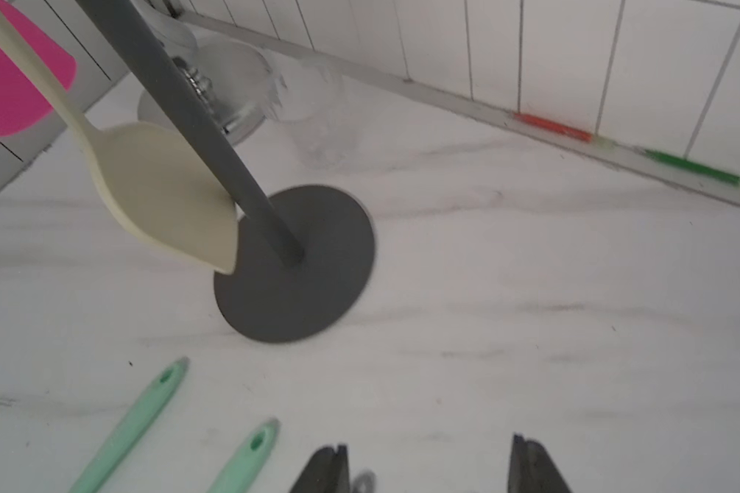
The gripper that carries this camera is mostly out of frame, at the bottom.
- fingertip distance (the lettered mint handle near (x=157, y=394)): 350 millimeters.
